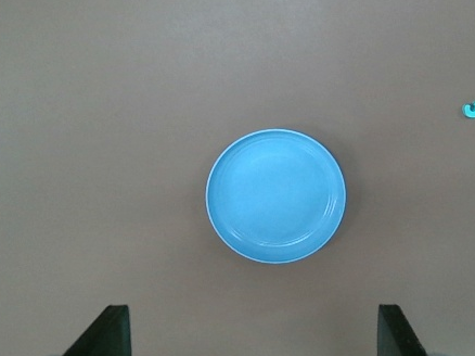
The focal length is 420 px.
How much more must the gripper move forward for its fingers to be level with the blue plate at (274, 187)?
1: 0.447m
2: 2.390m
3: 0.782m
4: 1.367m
1
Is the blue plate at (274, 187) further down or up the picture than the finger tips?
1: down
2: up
2
